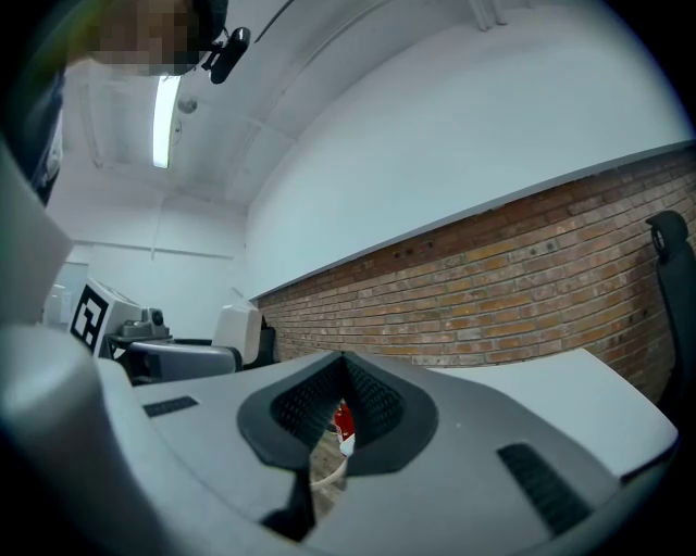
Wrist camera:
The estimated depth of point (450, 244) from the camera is 0.71 m.
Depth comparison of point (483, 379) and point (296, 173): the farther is point (296, 173).
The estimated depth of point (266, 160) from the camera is 1.82 m.
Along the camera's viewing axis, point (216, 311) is 2.02 m out.
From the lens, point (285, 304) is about 1.73 m away.
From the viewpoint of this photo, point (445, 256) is 0.72 m away.
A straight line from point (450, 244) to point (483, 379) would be 0.61 m long.
